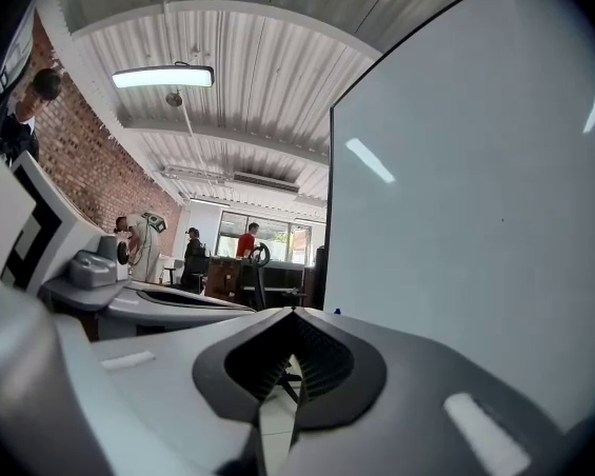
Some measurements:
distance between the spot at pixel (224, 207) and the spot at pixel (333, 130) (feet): 14.7
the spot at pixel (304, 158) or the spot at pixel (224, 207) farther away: spot at pixel (224, 207)
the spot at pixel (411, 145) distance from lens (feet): 0.8
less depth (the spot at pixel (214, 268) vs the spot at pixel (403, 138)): spot at pixel (403, 138)
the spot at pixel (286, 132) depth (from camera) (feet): 6.7
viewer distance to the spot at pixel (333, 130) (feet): 1.6
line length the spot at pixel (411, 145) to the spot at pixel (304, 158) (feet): 7.8
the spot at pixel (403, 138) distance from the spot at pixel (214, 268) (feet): 5.5
